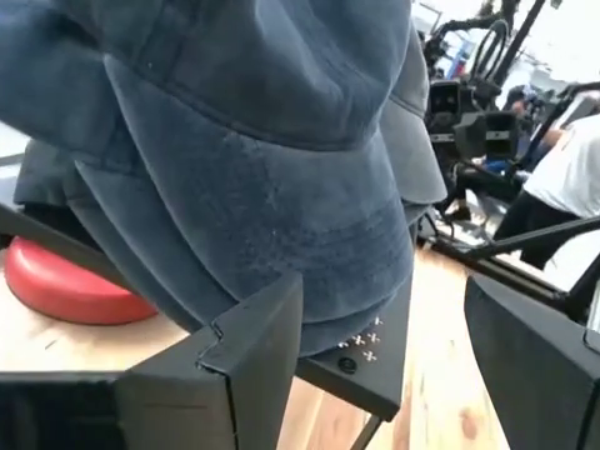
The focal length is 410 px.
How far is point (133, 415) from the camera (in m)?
0.04
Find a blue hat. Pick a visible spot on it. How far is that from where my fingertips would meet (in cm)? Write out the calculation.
Where the fingertips would meet: pixel (385, 299), depth ≈ 11.0 cm
Blue hat: pixel (245, 163), depth ≈ 16.9 cm
Ahead = object depth − fingertip depth = 16.9 − 11.0 = 5.9 cm
Right of the fingertips ≈ -5.3 cm
Down from the fingertips ≈ -4.7 cm
Straight-line distance = √(ahead² + right² + down²) = √(5.9² + (-5.3)² + (-4.7)²) = 9.2 cm
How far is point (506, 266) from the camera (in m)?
0.83
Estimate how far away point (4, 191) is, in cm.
19.0
